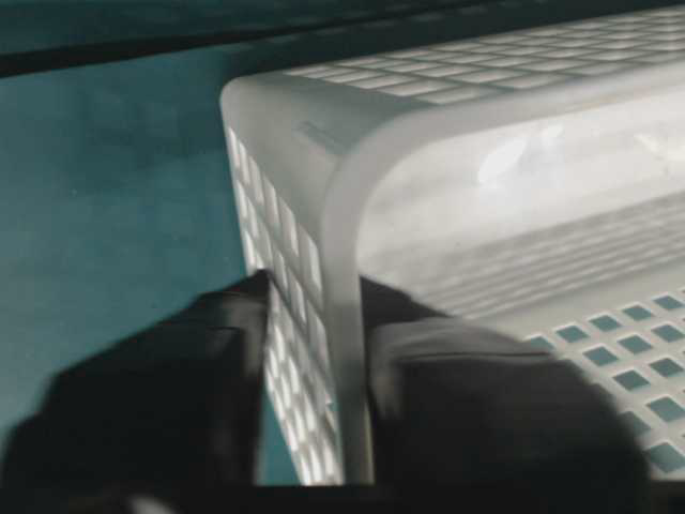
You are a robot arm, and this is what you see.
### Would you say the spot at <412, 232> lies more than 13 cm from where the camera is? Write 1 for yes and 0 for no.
1

